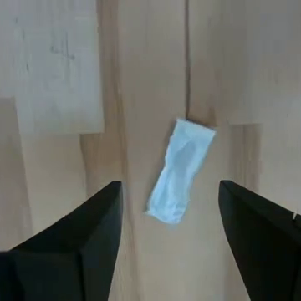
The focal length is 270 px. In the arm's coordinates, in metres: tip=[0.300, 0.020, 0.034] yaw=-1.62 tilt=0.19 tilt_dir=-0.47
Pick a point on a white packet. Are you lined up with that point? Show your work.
White packet: pixel (180, 170)
Going straight down, the gripper lands at: (164, 169)
Offset right in the picture ~ 0.008 m
Offset up in the picture ~ -0.001 m
Picture right, in the arm's axes = (cos(yaw), sin(yaw)) = (cos(-1.62), sin(-1.62)) = (-0.049, -0.999)
Picture up, in the arm's axes = (-sin(yaw), cos(yaw)) = (0.999, -0.049)
Move = offset right * picture right + offset up * picture up = 0.008 * (-0.049, -0.999) + (-0.001) * (0.999, -0.049) = (-0.001, -0.008) m
Goal = tip + move = (0.300, 0.020) + (-0.001, -0.008) = (0.299, 0.012) m
Distance to move = sqrt((-0.001)**2 + (-0.008)**2) = 0.008 m
Lined up (within 0.02 m)? 0.008 < 0.02, so yes
